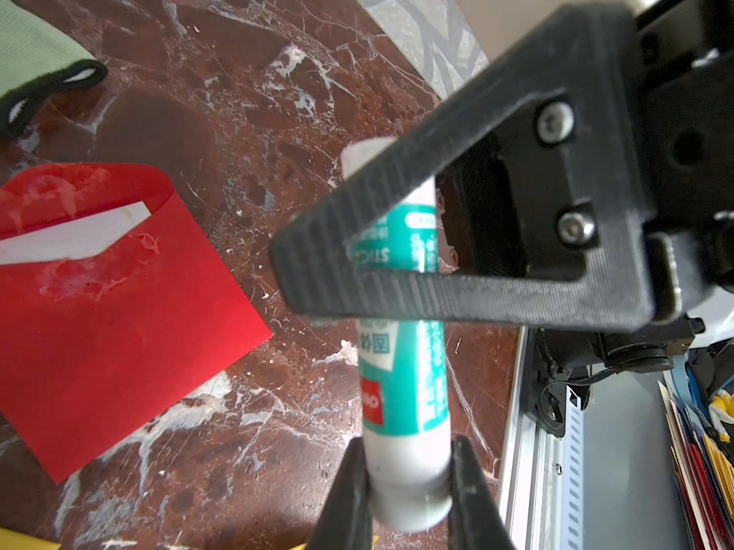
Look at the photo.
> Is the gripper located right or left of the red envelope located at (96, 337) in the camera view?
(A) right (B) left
(A) right
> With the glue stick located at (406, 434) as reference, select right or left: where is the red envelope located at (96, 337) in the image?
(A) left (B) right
(A) left
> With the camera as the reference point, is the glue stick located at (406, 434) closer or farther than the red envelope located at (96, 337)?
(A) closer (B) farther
(A) closer
